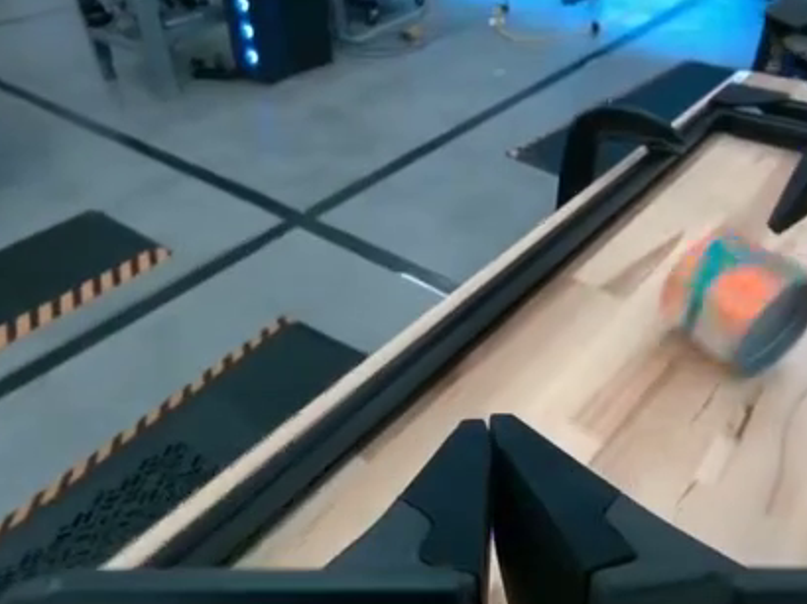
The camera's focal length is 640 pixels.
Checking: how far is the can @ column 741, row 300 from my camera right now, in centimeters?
32.9
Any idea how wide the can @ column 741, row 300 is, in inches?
3.0
